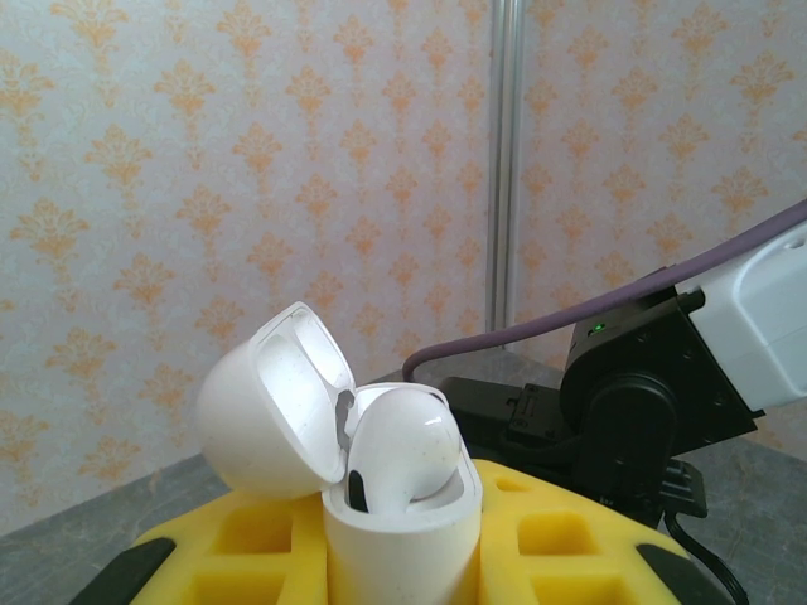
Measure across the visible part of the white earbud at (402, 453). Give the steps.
Actual size ≈ 1.5 cm
Edge pixels: (351, 443), (457, 464)
Size in the image = √((457 - 351)² + (464 - 443)²) = 108 px
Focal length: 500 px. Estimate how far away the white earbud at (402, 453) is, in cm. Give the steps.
Depth = focal length · actual size / size in the image = 500 · 1.5 / 108 = 6.9 cm
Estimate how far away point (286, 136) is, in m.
0.58
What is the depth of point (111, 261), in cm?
48.9
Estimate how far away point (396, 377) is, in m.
0.77
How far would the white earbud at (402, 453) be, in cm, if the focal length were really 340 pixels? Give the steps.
Depth = focal length · actual size / size in the image = 340 · 1.5 / 108 = 4.7 cm
